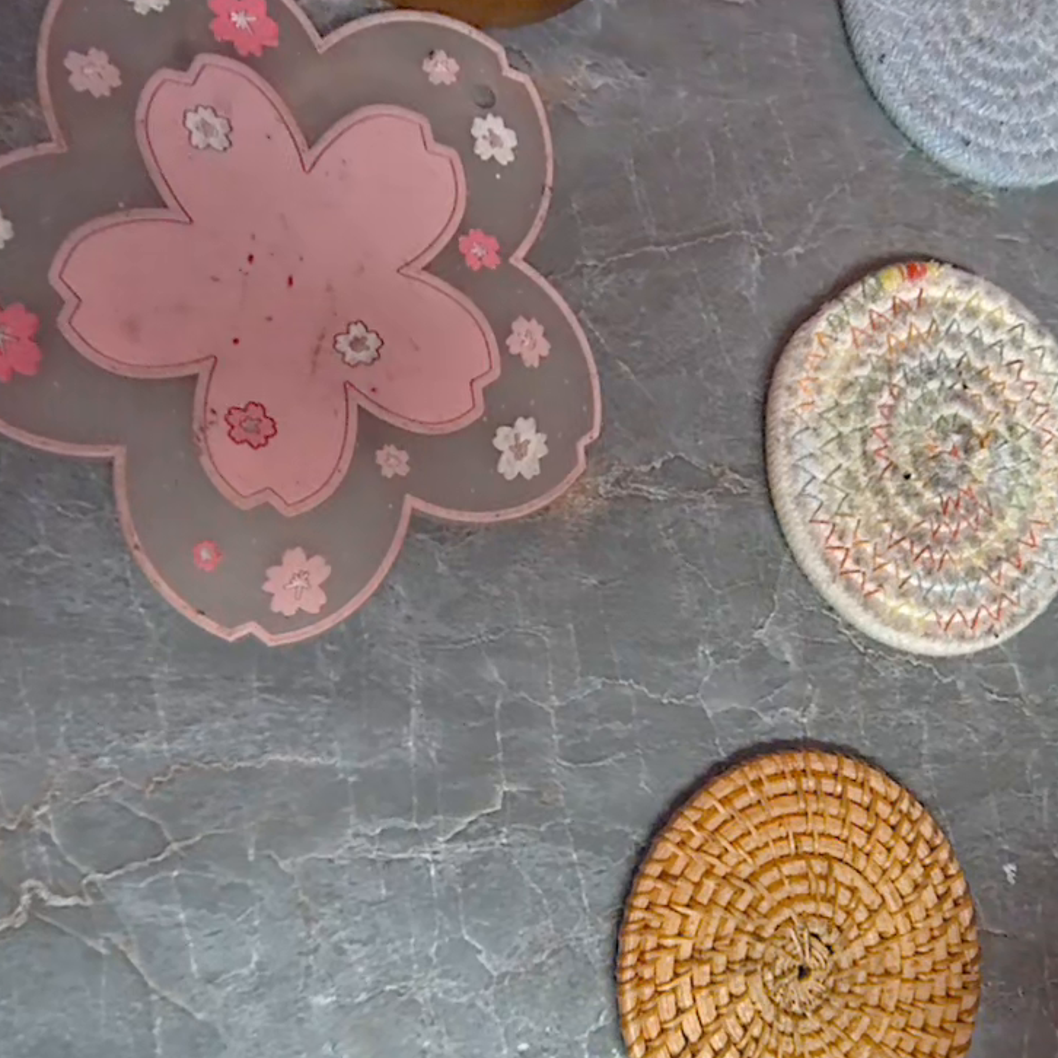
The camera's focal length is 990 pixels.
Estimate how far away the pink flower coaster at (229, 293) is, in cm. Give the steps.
Actual size ≈ 13.9 cm
Opposite edges: (105, 457), (494, 43)
Size in the image = √((494 - 105)² + (457 - 43)²) = 568 px
Distance from the camera = focal length × actual size / size in the image = 990 × 13.9 / 568 = 24.2 cm
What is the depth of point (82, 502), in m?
0.220
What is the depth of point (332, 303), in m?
0.237
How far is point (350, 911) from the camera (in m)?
0.231
